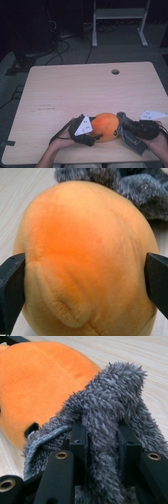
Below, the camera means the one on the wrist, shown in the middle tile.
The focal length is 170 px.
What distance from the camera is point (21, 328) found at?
0.544 feet

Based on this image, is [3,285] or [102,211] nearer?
[3,285]

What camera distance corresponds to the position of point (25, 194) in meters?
0.356

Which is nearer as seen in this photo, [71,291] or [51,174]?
[71,291]

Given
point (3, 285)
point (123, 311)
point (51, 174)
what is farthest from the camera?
point (51, 174)

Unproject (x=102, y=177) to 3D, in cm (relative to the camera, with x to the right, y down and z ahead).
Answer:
(1.6, -6.5, 14.7)

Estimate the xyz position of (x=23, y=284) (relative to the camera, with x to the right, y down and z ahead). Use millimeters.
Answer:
(-31, 17, 82)

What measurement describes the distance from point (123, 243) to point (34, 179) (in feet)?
1.280

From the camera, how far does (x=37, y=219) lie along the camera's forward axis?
0.085m

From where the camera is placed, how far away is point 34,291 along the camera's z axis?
78 mm

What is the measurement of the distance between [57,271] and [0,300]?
0.085 ft

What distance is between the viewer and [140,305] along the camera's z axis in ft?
0.294

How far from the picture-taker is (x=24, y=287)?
0.269ft

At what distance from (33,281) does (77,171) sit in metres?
0.113

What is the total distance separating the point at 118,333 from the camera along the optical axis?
0.084 m

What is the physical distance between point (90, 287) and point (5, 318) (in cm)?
3.8

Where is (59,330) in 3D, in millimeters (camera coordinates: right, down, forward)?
(-12, 38, 79)

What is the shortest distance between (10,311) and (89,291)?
0.116ft

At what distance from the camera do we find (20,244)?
9.1 cm

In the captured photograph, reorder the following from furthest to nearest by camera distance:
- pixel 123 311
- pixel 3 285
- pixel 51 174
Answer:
1. pixel 51 174
2. pixel 123 311
3. pixel 3 285

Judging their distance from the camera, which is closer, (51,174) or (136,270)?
(136,270)

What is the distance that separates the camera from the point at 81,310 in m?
0.075
